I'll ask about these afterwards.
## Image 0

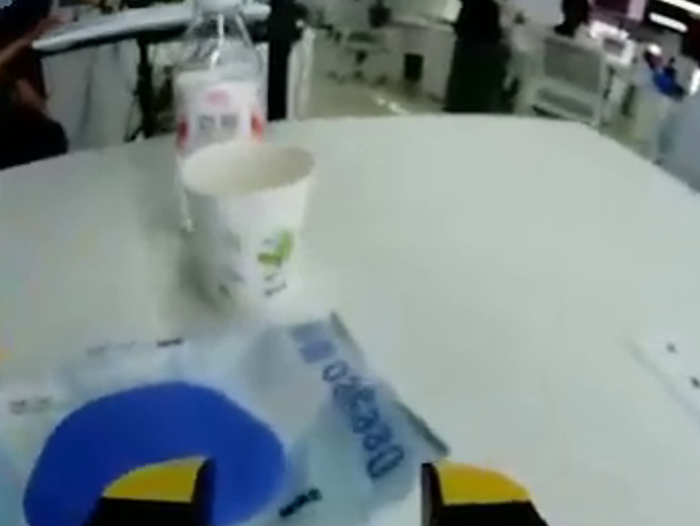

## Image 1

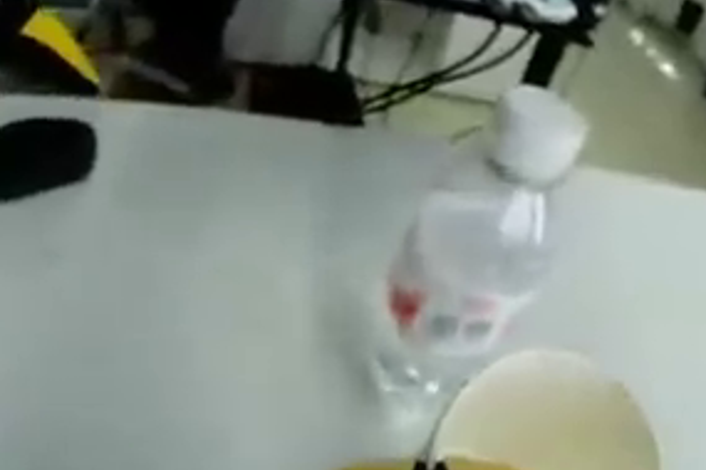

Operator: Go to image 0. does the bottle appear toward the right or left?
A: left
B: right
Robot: A
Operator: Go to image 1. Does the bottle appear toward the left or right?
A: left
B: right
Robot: B
